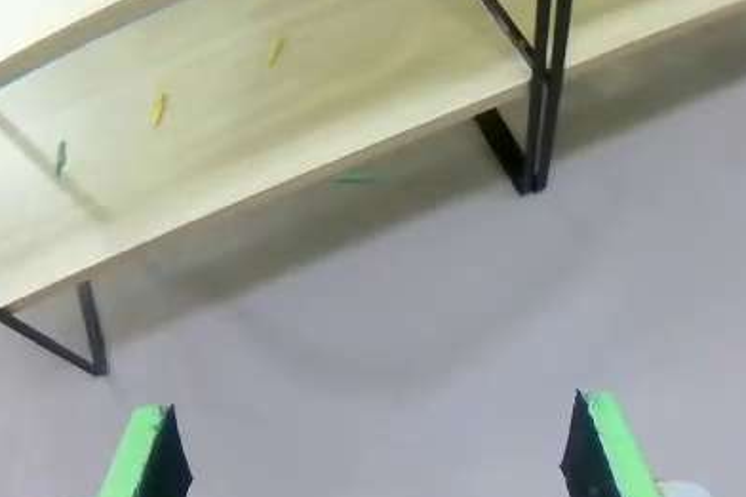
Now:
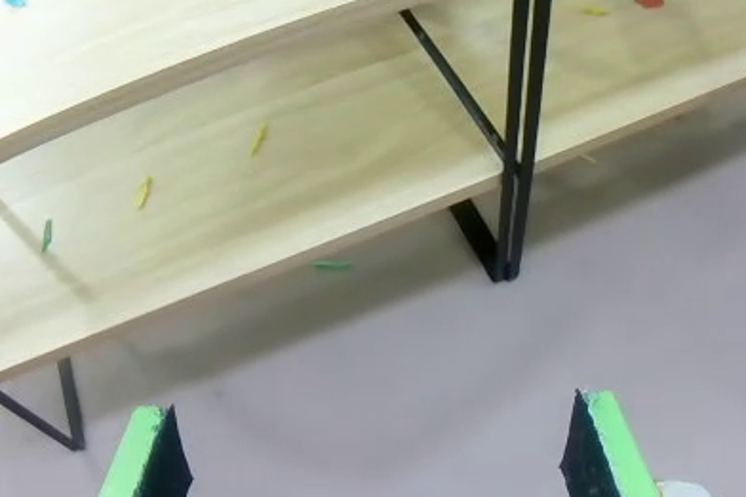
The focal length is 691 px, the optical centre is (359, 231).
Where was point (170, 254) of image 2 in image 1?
[187, 171]
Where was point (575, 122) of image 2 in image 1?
[605, 29]
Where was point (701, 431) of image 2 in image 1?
[731, 349]
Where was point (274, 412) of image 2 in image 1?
[299, 330]
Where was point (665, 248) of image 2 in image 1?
[694, 160]
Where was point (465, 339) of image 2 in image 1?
[492, 252]
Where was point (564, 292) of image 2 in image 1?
[592, 204]
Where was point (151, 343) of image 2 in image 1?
[171, 263]
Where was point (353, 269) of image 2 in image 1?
[375, 181]
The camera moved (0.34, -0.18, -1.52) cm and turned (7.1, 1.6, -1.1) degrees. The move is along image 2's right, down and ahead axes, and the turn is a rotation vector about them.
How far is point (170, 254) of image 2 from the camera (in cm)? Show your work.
In image 1: (187, 171)
Lens distortion: small
Corrected for the turn = (187, 171) rotated by (-7.1, -1.6, 1.1) degrees = (167, 253)
Parallax in x = 167 − 170 = -3 px, too small to triangulate
Depth by eye ≈ 46.7 cm
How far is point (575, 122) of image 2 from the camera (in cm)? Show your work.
In image 1: (605, 29)
Lens distortion: too large to triangulate
Depth by eye ≈ 48.4 cm
